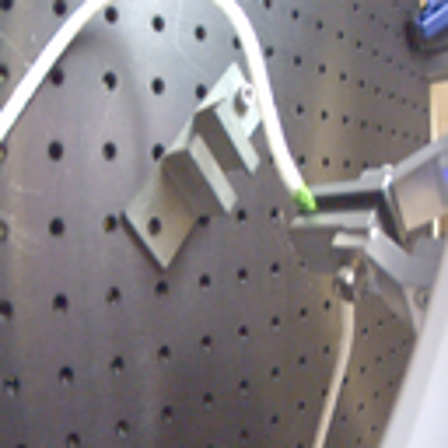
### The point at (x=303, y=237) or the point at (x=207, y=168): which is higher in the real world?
The point at (x=303, y=237)

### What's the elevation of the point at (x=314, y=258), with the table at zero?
7.3 cm

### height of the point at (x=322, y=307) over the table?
0.0 cm

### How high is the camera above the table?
15.6 cm

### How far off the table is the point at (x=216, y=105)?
2.5 cm

